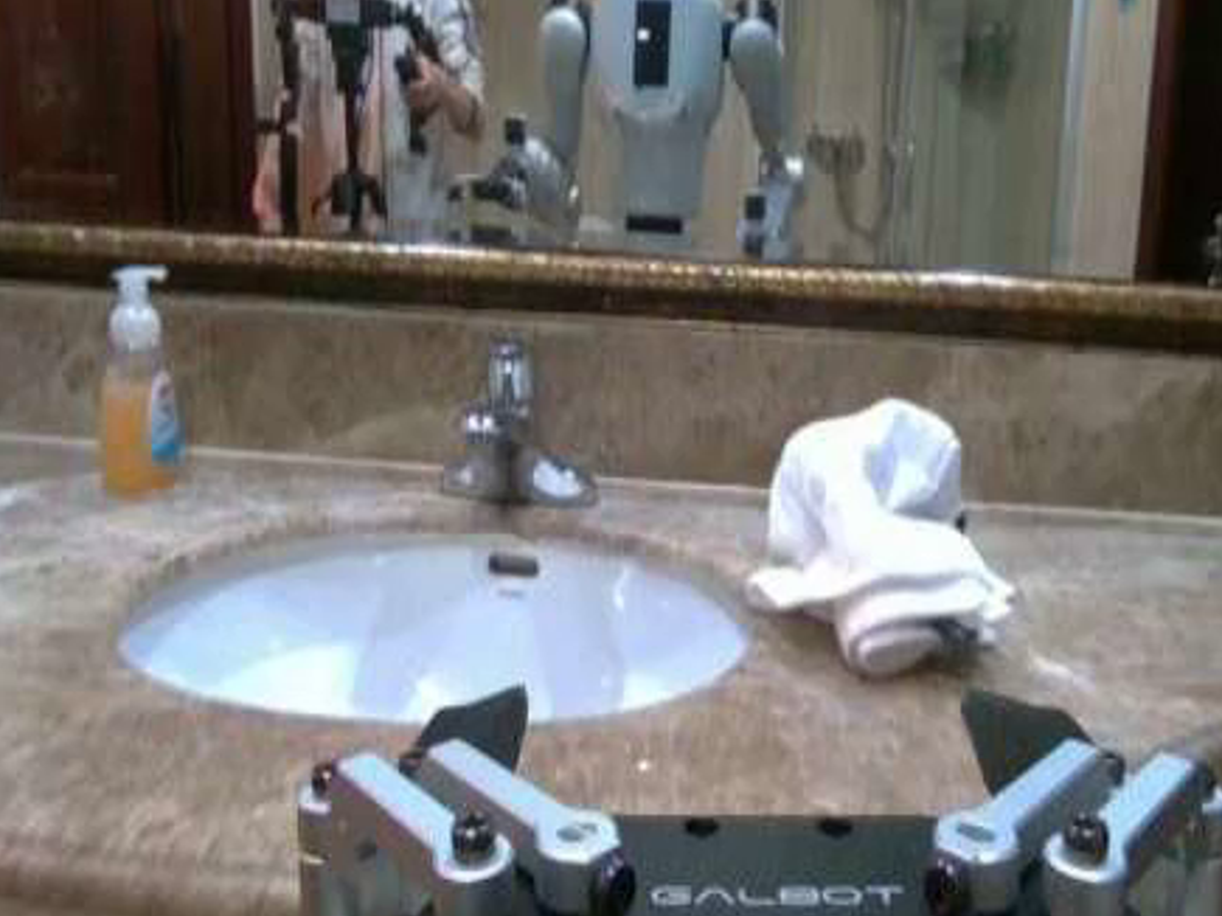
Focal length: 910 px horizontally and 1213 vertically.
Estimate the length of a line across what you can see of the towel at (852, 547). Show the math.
True size ≈ 17.2 cm
Edges: (748, 586), (962, 507)
Size in pixels = √((962 - 748)² + (586 - 507)²) = 228 px
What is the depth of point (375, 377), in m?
0.938
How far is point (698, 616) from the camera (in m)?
0.700
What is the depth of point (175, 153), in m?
2.170
